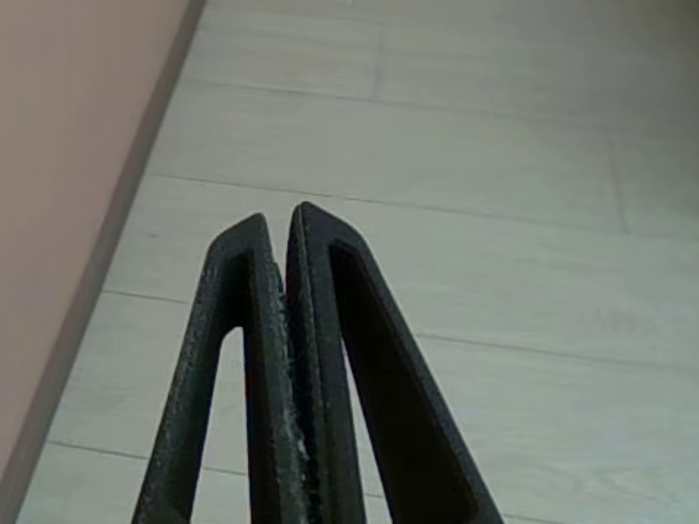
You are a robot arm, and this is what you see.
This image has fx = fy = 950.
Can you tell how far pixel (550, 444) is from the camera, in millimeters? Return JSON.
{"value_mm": 908}

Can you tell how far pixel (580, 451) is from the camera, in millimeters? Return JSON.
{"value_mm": 907}

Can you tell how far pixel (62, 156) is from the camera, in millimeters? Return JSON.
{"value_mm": 806}

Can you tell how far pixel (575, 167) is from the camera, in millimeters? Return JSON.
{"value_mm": 1198}

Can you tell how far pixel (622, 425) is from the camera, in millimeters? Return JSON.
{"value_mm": 934}

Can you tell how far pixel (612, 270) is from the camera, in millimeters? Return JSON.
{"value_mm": 1081}

